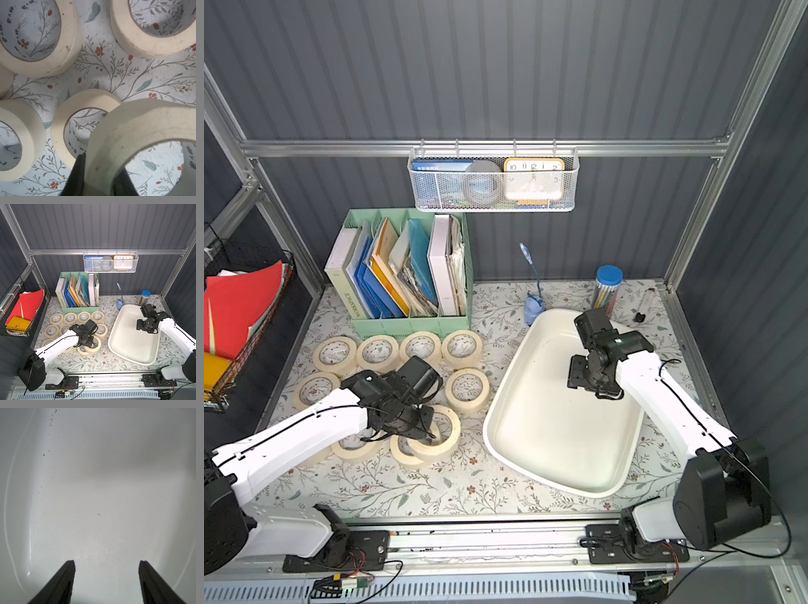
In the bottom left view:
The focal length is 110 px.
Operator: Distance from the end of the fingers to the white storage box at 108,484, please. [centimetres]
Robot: 14.7
